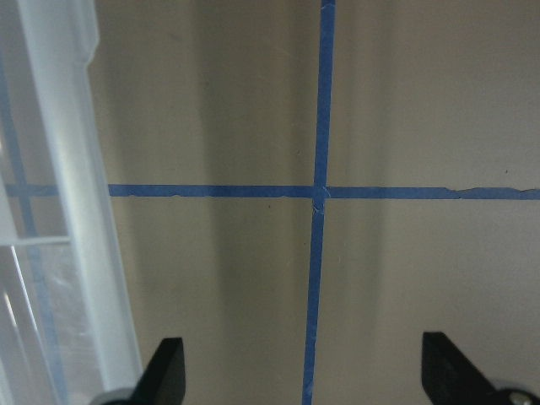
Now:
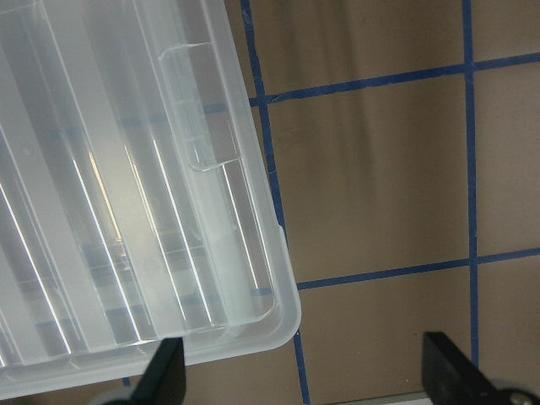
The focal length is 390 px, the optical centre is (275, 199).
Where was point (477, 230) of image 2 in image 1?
[313, 386]
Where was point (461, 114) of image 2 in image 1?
[304, 249]
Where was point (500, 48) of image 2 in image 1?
[365, 174]
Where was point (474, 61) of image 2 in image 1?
[327, 185]
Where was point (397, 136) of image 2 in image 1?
[215, 263]
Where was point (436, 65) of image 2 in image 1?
[273, 182]
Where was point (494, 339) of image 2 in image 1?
out of view
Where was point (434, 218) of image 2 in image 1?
[259, 366]
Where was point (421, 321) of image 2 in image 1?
out of view
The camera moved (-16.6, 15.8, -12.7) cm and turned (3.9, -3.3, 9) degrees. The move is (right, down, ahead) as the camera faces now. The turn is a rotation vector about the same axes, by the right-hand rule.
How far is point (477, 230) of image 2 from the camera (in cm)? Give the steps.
In image 1: (313, 386)
Lens distortion: small
Without the rotation = (313, 386) rotated by (-3.9, 3.3, -9) degrees = (370, 411)
Shift in y = 411 − 230 = 181 px
Pixels from centre = 411 − 199 = 212 px
Depth = (focal length × move down − pixels from centre × move ahead) ÷ shift = (390 × 15.8 − 212 × (-12.7)) ÷ 181 = (6162 − (-2692.4)) ÷ 181 = 8854.4 ÷ 181 = 48.9 cm
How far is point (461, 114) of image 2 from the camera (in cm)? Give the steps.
In image 1: (304, 249)
Lens distortion: small
Without the rotation = (304, 249) rotated by (-3.9, 3.3, -9) degrees = (337, 270)
Shift in y = 270 − 114 = 156 px
Pixels from centre = 270 − 199 = 71 px
Depth = (focal length × move down − pixels from centre × move ahead) ÷ shift = (390 × 15.8 − 71 × (-12.7)) ÷ 156 = (6162 − (-901.7)) ÷ 156 = 7063.7 ÷ 156 = 45.3 cm
